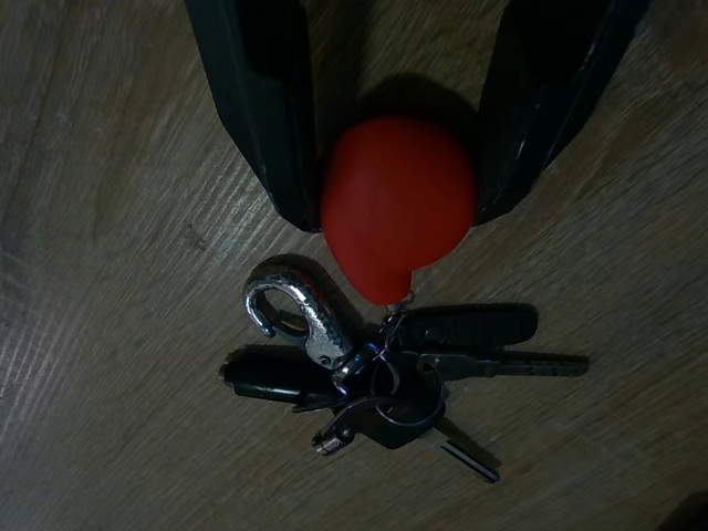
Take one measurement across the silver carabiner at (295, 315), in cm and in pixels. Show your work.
Physical span ~ 3.9 cm
Endpoints: (252, 272), (343, 363)
Apparent span = sqrt((343 - 252)**2 + (363 - 272)**2) = 129 px
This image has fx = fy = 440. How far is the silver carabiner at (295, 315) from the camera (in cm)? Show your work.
Distance = focal length * physical span / apparent span = 440 * 3.9 / 129 = 13.3 cm
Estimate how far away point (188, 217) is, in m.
0.122
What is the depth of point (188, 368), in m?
0.155
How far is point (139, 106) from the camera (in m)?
0.107
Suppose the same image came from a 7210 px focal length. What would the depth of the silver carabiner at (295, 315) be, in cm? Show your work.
Distance = focal length * physical span / apparent span = 7210 * 3.9 / 129 = 218.0 cm
